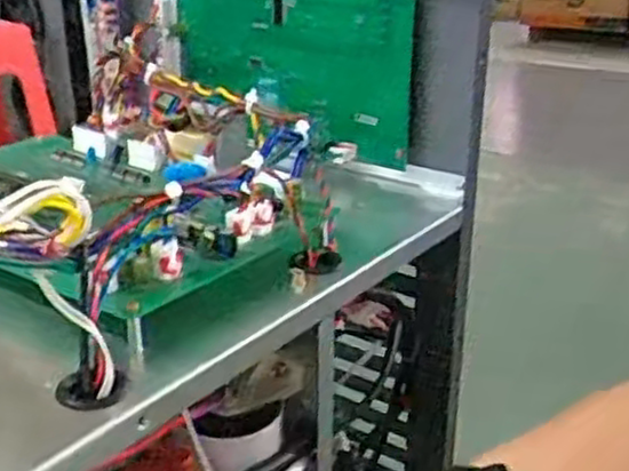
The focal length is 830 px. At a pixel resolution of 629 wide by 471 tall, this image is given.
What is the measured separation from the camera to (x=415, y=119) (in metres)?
0.577

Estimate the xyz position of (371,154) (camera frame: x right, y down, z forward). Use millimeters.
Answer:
(40, -57, 581)

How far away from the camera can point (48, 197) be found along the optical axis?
0.319 meters

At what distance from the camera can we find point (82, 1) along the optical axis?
6.826 feet

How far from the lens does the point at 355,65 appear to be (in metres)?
0.569

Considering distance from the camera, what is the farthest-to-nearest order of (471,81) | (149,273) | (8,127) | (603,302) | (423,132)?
1. (603,302)
2. (8,127)
3. (423,132)
4. (471,81)
5. (149,273)

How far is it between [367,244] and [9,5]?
1912 mm

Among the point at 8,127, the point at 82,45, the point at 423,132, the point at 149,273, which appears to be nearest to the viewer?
the point at 149,273

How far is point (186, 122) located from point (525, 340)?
165.7cm

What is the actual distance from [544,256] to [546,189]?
0.235m

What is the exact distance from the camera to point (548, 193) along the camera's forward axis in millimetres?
2005

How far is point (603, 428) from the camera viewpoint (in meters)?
0.364

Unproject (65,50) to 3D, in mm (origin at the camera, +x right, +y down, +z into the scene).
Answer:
(-671, -498, 2212)

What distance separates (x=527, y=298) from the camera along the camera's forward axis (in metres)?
1.976

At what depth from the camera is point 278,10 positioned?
23.27 inches

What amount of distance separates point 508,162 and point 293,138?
1.891 metres

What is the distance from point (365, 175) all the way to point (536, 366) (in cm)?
165.2

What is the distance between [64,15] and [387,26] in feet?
5.852

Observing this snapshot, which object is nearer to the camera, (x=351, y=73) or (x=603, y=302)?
(x=351, y=73)

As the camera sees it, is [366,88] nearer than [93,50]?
Yes

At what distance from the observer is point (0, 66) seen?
1.648m

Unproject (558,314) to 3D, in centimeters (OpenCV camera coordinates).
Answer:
(58.7, 19.1, 200.7)

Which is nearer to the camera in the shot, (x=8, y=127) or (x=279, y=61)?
(x=279, y=61)
